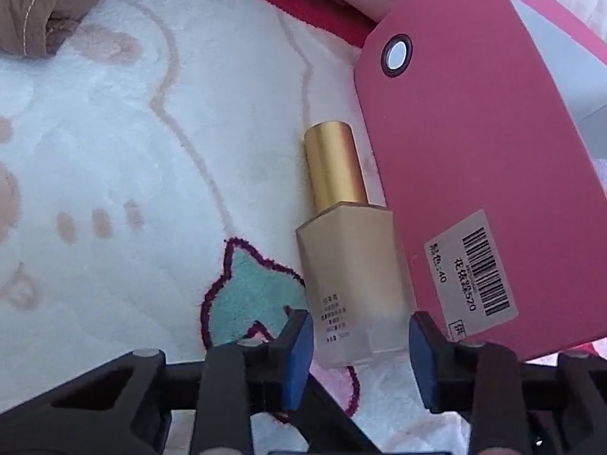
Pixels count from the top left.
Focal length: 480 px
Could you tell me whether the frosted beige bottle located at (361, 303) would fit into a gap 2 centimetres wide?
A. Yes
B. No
B
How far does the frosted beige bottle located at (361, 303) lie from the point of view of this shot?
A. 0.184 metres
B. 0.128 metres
A
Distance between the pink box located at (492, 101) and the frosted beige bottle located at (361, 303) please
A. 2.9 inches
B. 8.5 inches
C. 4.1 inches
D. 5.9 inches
C
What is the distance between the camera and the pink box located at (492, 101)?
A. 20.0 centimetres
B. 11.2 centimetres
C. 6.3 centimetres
A
